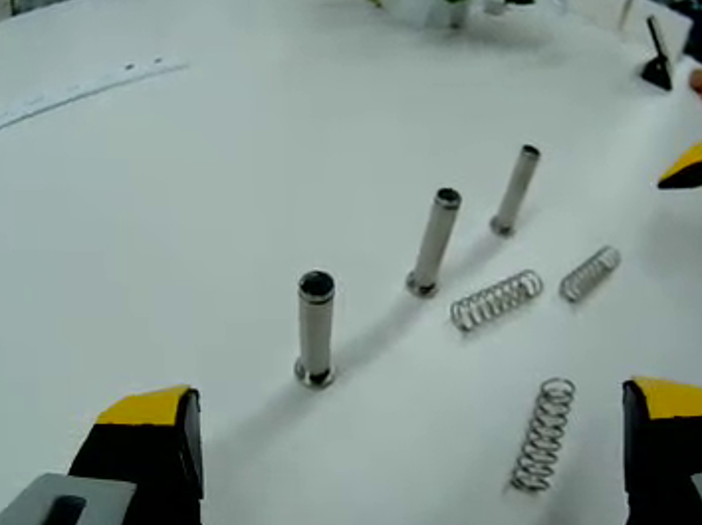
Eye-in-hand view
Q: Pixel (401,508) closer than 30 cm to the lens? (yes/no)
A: Yes.
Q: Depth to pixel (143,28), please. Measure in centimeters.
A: About 48.0 cm.
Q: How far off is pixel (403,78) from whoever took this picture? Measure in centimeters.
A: About 41.4 cm.
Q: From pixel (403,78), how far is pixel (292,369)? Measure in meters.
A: About 0.347 m.
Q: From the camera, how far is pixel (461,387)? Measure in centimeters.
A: About 17.7 cm.
